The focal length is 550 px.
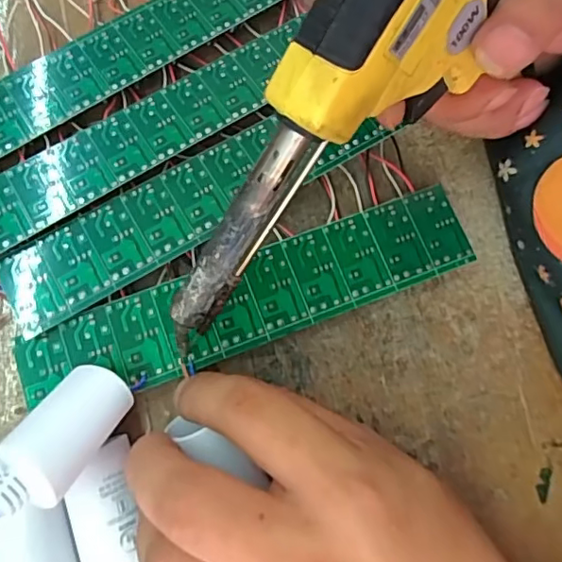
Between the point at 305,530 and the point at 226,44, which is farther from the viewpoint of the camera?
the point at 226,44

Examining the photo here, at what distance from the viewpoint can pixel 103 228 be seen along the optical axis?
0.778 feet

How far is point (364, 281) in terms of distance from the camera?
25.5cm

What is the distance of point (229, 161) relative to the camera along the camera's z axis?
0.829 ft

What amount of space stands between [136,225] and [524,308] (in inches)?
7.23

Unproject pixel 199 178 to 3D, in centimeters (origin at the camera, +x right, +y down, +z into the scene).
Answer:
(-3.8, -4.9, 24.8)

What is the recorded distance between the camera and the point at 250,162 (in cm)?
25.3

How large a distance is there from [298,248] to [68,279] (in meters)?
0.101

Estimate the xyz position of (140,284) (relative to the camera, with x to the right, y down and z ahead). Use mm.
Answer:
(-62, 0, 239)

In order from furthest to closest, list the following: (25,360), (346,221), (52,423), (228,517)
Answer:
(346,221), (25,360), (52,423), (228,517)

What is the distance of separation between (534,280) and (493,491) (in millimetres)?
91

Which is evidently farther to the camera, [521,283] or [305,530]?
[521,283]

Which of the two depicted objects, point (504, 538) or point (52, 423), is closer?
point (52, 423)

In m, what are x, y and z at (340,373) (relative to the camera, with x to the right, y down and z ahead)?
(0.025, 0.038, 0.260)

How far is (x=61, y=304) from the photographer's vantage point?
22.7 centimetres

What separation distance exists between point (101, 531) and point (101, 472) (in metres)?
0.019

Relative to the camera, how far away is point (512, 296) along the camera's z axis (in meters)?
0.277

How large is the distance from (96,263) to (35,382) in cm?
5.3

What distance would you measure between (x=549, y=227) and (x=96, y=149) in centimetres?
20.4

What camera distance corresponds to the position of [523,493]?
10.37 inches

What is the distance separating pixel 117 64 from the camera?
0.819 ft

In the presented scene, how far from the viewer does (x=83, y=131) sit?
0.243 m

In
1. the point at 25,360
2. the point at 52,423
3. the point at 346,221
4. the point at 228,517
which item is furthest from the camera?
the point at 346,221
